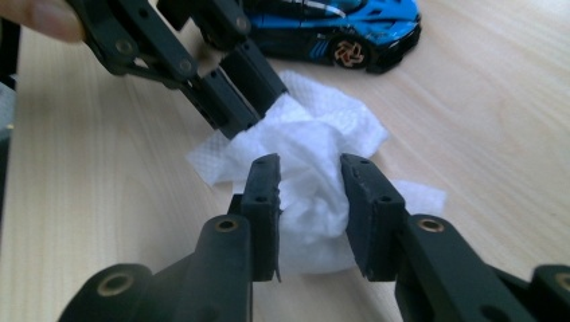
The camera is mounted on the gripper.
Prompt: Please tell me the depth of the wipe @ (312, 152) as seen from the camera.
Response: 9.6 centimeters

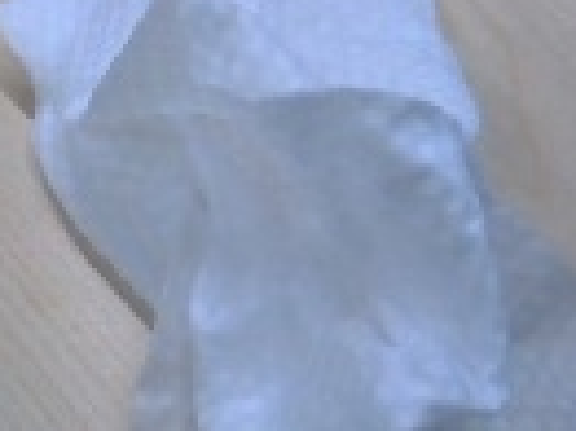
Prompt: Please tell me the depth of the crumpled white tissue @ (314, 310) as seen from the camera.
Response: 12.6 centimeters

